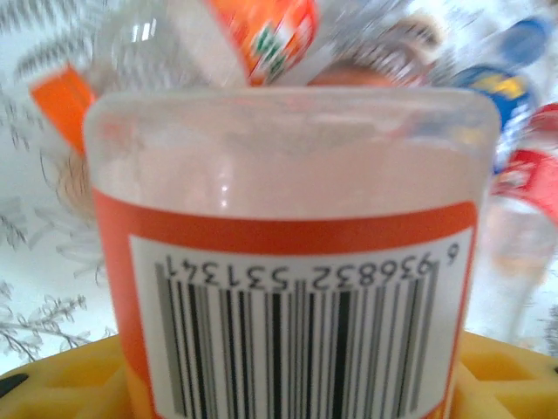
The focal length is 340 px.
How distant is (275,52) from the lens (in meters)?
0.139

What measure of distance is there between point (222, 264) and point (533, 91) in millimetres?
238

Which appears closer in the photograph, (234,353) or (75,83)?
(234,353)

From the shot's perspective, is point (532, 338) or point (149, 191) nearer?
point (149, 191)

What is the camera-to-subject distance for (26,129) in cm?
13.8

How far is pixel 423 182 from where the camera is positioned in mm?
50

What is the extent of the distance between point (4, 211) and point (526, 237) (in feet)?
1.163

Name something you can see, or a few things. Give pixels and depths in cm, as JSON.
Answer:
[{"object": "orange-labelled plastic bottle", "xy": [288, 174], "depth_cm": 4.9}]

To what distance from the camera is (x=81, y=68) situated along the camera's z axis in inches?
5.88

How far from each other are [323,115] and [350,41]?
7.93 inches

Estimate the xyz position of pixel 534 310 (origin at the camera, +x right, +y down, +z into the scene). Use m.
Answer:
(0.212, 0.084, 0.283)

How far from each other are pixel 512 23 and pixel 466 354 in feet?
1.218

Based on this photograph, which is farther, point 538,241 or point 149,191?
point 538,241

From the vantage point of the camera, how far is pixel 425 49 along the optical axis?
19.9 cm

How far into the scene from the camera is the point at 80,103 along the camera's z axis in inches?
4.72

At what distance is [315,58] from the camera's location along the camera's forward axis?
20.8 centimetres

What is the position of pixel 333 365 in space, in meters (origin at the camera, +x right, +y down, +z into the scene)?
(0.008, 0.023, 0.049)

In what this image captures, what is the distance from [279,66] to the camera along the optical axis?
145 mm
